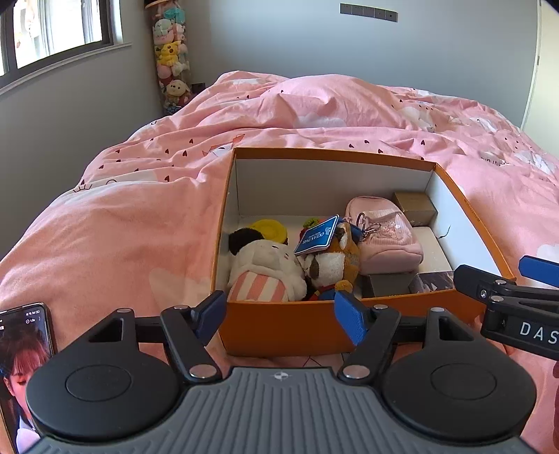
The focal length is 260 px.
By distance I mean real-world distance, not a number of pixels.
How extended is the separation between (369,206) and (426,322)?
0.262 m

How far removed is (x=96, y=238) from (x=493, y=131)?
128.6cm

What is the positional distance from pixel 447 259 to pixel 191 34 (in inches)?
86.42

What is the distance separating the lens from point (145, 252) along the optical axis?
0.244 meters

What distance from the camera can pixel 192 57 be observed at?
1644 mm

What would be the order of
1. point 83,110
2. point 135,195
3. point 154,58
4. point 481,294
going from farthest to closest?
point 154,58, point 83,110, point 135,195, point 481,294

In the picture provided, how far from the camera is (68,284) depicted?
15.9 cm

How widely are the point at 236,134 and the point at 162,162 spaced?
0.183m

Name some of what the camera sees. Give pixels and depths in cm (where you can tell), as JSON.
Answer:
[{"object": "brown-and-white plush animal", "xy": [335, 262], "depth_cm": 23.5}, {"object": "lit screen", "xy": [24, 366]}, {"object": "blue paper tag", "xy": [316, 235], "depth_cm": 26.1}]

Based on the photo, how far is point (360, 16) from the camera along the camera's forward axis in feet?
4.321

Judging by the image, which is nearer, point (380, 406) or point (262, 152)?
point (380, 406)

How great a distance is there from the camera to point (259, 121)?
61.3 centimetres

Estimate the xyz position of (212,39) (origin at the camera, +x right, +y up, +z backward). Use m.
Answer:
(-0.526, 1.488, -1.539)

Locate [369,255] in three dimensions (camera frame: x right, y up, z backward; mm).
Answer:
(95, -23, -272)

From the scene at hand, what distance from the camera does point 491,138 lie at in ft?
2.167

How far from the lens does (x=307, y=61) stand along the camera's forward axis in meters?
1.626

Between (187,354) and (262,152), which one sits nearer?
(187,354)

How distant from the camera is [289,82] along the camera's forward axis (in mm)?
711
